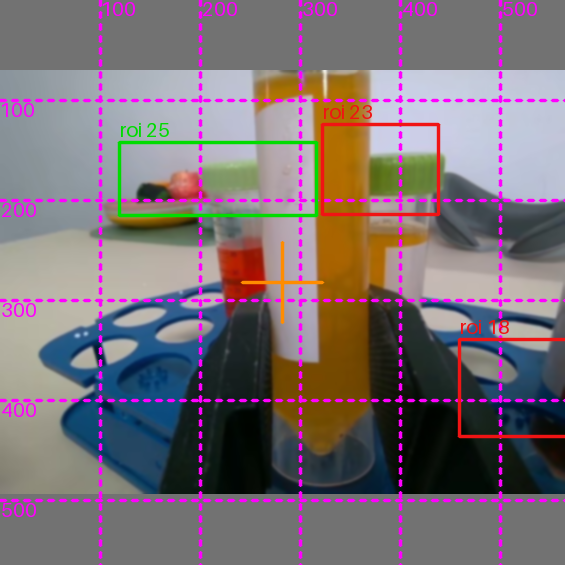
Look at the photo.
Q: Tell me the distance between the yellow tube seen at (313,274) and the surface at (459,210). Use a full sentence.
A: The distance from the yellow tube seen at (313,274) to the surface at (459,210) is 458 millimeters.
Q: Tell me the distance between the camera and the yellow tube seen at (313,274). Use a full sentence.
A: The camera depth at the yellow tube seen at (313,274) is 78 millimeters.
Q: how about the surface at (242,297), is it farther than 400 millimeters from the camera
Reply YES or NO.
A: NO
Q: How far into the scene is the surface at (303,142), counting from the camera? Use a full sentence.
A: Measured from the camera, the surface at (303,142) is 72 millimeters away.
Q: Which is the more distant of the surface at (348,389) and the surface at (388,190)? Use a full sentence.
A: Comparing the surface at (388,190) and the surface at (348,389), the more distant object is the surface at (388,190).
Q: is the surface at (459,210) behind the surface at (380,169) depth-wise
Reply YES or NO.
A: YES
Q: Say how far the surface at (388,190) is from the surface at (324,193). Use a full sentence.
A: The actual distance between the surface at (388,190) and the surface at (324,193) is close to 46 millimeters.
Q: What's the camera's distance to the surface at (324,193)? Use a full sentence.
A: The image puts the surface at (324,193) at a depth of 74 millimeters.
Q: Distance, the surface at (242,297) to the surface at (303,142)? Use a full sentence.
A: distance from the surface at (242,297) to the surface at (303,142) is roughly 105 millimeters
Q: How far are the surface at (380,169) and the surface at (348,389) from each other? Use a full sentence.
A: As the crow flies, the surface at (380,169) to the surface at (348,389) is 69 millimeters.
